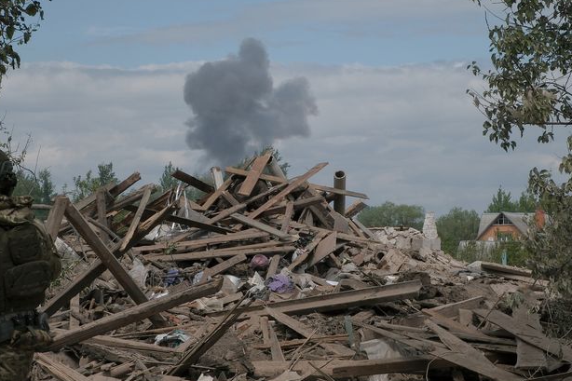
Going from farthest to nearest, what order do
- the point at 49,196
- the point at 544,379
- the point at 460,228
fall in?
the point at 460,228
the point at 49,196
the point at 544,379

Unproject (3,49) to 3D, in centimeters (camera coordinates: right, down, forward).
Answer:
(-187, -93, 648)

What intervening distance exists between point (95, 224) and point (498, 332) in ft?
25.2

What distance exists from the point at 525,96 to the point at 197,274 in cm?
775

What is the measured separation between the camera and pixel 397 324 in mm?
10365

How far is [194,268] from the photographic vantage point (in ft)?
50.3

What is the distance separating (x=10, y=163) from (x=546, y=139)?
14.8 ft

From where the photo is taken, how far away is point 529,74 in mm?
8448

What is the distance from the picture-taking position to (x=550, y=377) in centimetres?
754

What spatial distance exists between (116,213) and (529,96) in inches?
373

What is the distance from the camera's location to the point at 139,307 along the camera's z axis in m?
9.79

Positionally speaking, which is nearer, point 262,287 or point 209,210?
point 262,287

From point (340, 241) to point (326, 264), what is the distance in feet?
2.64

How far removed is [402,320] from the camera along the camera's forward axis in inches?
424

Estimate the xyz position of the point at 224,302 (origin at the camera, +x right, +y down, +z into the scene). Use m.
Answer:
(-0.80, 1.46, 12.89)

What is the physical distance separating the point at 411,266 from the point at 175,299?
678 centimetres

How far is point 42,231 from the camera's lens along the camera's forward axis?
19.2 ft

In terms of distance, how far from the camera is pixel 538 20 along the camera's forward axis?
28.6ft

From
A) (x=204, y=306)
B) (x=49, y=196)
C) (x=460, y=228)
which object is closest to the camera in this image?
(x=204, y=306)

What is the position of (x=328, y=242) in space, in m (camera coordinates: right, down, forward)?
(0.66, 0.83, 15.92)

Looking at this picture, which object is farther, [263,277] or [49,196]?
[49,196]

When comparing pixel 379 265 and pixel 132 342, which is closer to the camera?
pixel 132 342

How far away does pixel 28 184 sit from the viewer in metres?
14.8
